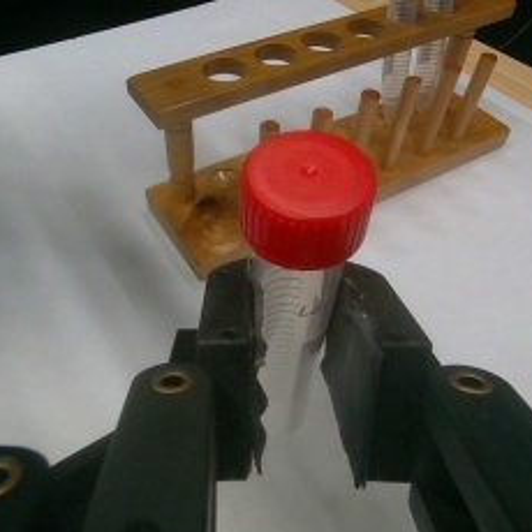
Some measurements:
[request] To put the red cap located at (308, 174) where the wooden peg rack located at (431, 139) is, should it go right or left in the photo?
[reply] right
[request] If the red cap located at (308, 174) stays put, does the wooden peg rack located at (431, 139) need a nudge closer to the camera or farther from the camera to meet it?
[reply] closer
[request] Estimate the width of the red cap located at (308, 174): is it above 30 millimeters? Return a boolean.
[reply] false
